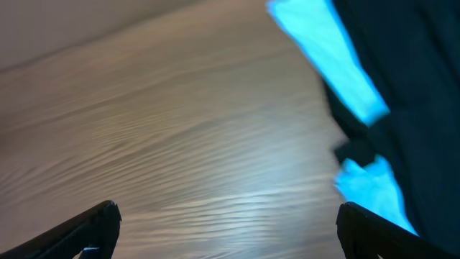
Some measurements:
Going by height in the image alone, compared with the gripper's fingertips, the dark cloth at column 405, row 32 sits higher.
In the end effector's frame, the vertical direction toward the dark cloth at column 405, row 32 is up.
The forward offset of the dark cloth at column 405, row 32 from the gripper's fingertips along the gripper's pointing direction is 277 millimeters.
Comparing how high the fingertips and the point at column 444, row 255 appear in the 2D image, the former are higher.
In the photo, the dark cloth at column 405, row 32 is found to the right of the gripper.
